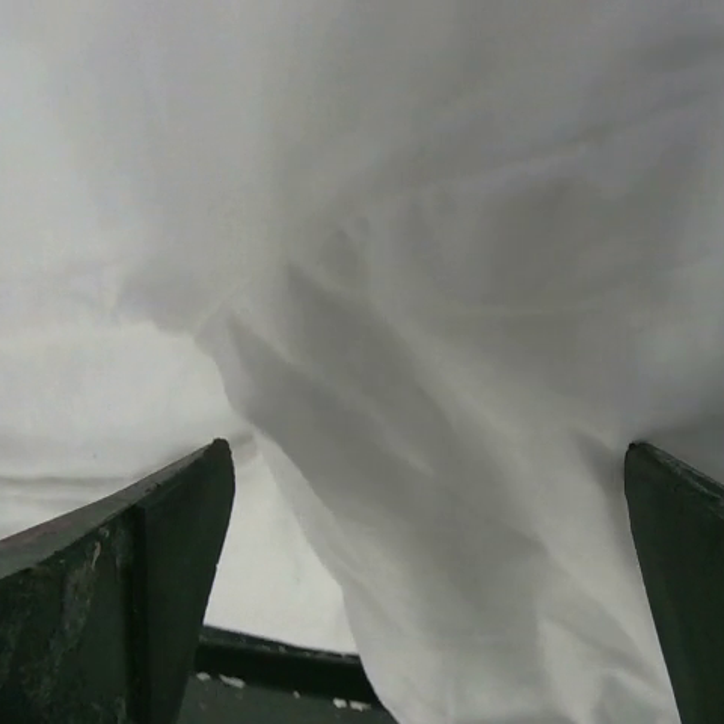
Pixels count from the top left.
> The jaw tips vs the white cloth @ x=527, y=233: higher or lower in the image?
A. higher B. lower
B. lower
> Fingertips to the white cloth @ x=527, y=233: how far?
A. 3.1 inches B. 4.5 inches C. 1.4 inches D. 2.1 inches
D. 2.1 inches
